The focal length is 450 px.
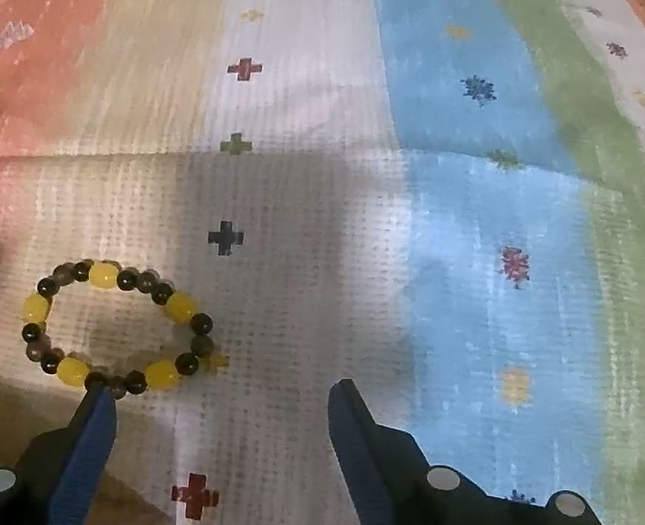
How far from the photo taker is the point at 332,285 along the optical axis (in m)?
0.196

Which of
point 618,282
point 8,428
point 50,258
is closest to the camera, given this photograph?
point 8,428

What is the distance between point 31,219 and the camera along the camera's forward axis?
195mm

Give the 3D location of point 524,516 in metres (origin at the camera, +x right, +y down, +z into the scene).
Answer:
(0.043, 0.048, 0.074)

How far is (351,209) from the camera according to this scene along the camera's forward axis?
20.9 centimetres

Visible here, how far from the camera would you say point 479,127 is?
0.240 m

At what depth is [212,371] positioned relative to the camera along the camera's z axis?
0.177 m

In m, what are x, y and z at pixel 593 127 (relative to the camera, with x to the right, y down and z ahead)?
(0.191, -0.091, 0.261)

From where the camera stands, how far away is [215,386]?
0.175 meters

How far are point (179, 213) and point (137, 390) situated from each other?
0.084 meters

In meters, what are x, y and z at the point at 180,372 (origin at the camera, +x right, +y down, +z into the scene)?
(-0.057, 0.045, 0.174)

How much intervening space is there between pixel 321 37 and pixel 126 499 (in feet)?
0.899

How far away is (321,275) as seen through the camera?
0.198 meters

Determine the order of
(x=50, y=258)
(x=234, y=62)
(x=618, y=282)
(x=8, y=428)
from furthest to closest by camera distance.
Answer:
(x=234, y=62)
(x=618, y=282)
(x=50, y=258)
(x=8, y=428)

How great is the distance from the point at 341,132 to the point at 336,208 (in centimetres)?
4.7

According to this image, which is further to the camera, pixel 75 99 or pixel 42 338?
pixel 75 99

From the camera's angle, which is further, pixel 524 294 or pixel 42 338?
pixel 524 294

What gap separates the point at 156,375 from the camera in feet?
0.560

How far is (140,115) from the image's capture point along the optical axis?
227mm

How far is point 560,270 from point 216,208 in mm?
176

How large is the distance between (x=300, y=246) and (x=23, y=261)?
136 millimetres

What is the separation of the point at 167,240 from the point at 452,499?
0.167 metres

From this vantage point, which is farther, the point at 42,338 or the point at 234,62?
the point at 234,62
